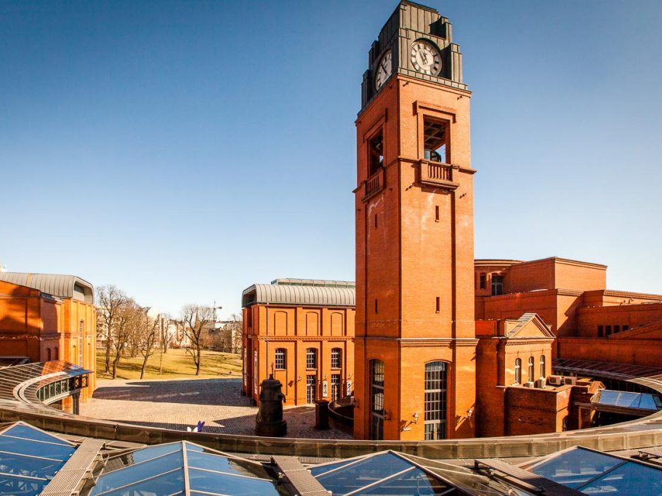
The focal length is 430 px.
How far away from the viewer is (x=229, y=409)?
117ft

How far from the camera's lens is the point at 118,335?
53.8 metres

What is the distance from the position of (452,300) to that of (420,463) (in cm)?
1402

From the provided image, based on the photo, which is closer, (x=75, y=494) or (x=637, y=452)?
(x=75, y=494)

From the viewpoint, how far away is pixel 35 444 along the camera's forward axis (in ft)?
29.8

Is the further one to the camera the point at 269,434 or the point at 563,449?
the point at 269,434

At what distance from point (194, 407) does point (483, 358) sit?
24.5 metres

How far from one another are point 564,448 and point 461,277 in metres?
11.4

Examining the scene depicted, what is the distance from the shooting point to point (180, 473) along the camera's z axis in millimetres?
7085

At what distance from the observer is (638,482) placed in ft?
25.7

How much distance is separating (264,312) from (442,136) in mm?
21936

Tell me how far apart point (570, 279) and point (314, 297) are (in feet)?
83.6

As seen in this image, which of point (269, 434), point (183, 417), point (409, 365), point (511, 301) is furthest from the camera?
point (511, 301)

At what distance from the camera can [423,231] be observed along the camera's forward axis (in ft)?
71.0

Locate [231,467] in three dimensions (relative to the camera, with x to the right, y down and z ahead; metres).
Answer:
(-1.91, 4.20, 8.13)

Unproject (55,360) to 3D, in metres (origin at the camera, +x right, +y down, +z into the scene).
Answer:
(-21.14, 8.65, 32.13)

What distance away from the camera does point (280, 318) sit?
39.5m

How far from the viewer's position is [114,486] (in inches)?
273

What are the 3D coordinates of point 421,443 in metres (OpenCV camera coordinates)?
(2.35, 5.07, 11.19)

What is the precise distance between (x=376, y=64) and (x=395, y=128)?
16.8 feet

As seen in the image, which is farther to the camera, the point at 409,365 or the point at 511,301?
the point at 511,301

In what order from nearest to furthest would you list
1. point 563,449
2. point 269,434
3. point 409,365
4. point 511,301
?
1. point 563,449
2. point 409,365
3. point 269,434
4. point 511,301

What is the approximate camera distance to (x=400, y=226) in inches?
829
